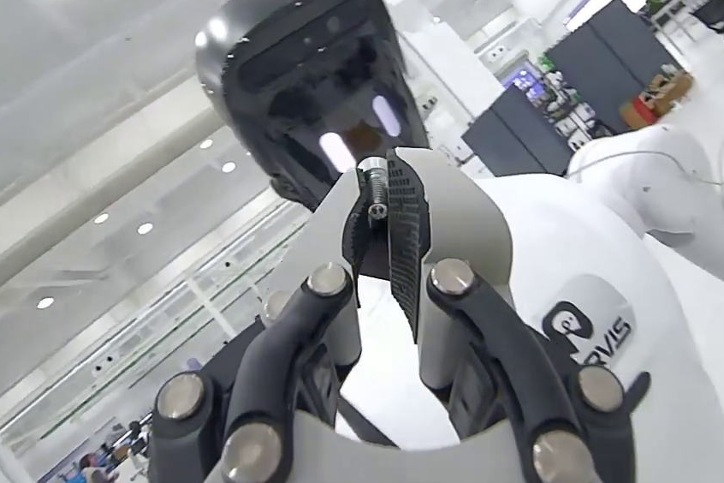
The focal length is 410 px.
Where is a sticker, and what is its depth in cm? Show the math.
Location: (590, 317)
Opposite edges: (558, 298), (625, 344)
Size in the image = √((625 - 558)² + (344 - 298)²) = 81 px
Physical size ≈ 5.6 cm
Depth = focal length × physical size / size in the image = 410 × 5.6 / 81 = 28.3 cm
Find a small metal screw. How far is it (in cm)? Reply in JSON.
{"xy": [598, 383], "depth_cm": 7.0}
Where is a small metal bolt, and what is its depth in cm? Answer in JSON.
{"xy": [252, 452], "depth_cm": 5.6}
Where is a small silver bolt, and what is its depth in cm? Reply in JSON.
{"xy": [180, 396], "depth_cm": 6.9}
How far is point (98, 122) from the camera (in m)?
4.32
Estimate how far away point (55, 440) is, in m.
5.03
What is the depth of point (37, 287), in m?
4.82
